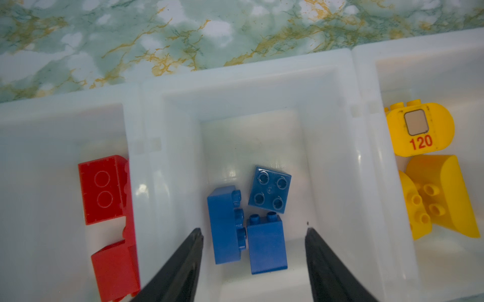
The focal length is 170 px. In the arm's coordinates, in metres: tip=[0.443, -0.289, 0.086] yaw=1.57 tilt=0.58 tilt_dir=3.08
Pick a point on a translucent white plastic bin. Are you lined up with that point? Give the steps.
Translucent white plastic bin: pixel (431, 68)
Going straight down, the gripper lands at: (247, 205)
Offset right in the image ≈ 0.130 m
Offset up in the image ≈ 0.100 m
Image right, in the arm's axes = (cos(yaw), sin(yaw)) = (cos(1.57), sin(1.57)) = (0.001, 1.000)
Image up, in the arm's axes = (-sin(yaw), cos(yaw)) = (-1.000, 0.001)
Move = offset right × image right + offset up × image up = 0.130 × (0.001, 1.000) + 0.100 × (-1.000, 0.001) = (-0.100, 0.130) m
New position = tip + move = (0.443, -0.289) + (-0.100, 0.130) = (0.343, -0.159) m
Length of the move = √((-0.100)² + 0.130²) = 0.164 m
Lined up (within 0.02 m)? 0.164 ≥ 0.02, so no
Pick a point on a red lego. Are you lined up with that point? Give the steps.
Red lego: pixel (115, 261)
Going straight down, the gripper lands at: (247, 205)
Offset right in the image ≈ -0.113 m
Offset up in the image ≈ -0.038 m
Image right, in the arm's axes = (cos(yaw), sin(yaw)) = (cos(1.57), sin(1.57)) = (0.001, 1.000)
Image up, in the arm's axes = (-sin(yaw), cos(yaw)) = (-1.000, 0.001)
Move = offset right × image right + offset up × image up = -0.113 × (0.001, 1.000) + (-0.038) × (-1.000, 0.001) = (0.038, -0.113) m
New position = tip + move = (0.443, -0.289) + (0.038, -0.113) = (0.481, -0.402) m
Length of the move = √(0.038² + (-0.113)²) = 0.119 m
Lined up (within 0.02 m)? 0.119 ≥ 0.02, so no
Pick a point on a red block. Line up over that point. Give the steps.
Red block: pixel (103, 176)
Going straight down, the gripper lands at: (247, 205)
Offset right in the image ≈ -0.123 m
Offset up in the image ≈ 0.029 m
Image right, in the arm's axes = (cos(yaw), sin(yaw)) = (cos(1.57), sin(1.57)) = (0.001, 1.000)
Image up, in the arm's axes = (-sin(yaw), cos(yaw)) = (-1.000, 0.001)
Move = offset right × image right + offset up × image up = -0.123 × (0.001, 1.000) + 0.029 × (-1.000, 0.001) = (-0.029, -0.123) m
New position = tip + move = (0.443, -0.289) + (-0.029, -0.123) = (0.414, -0.412) m
Length of the move = √((-0.029)² + (-0.123)²) = 0.126 m
Already lined up (within 0.02 m)? 0.126 ≥ 0.02, so no
